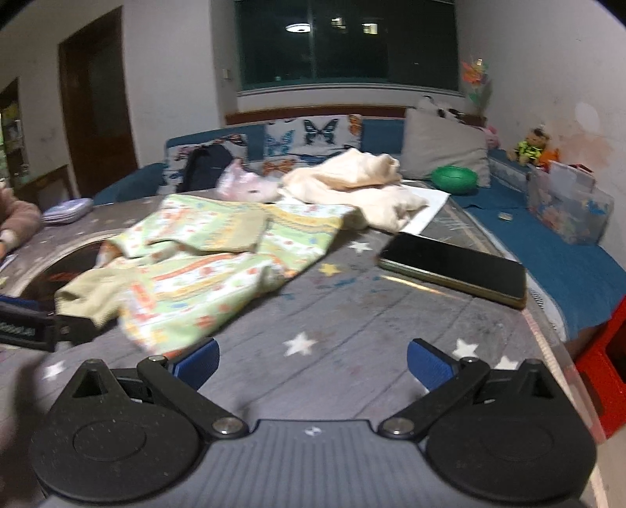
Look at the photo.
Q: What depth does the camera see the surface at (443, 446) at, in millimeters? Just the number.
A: 46
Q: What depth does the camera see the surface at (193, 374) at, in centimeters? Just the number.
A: 9.5
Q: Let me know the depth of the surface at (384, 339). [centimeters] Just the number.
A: 21.3
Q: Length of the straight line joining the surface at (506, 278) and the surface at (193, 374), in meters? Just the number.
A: 0.287
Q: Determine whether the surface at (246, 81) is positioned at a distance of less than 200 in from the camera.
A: yes
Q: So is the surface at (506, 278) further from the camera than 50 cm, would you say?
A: no
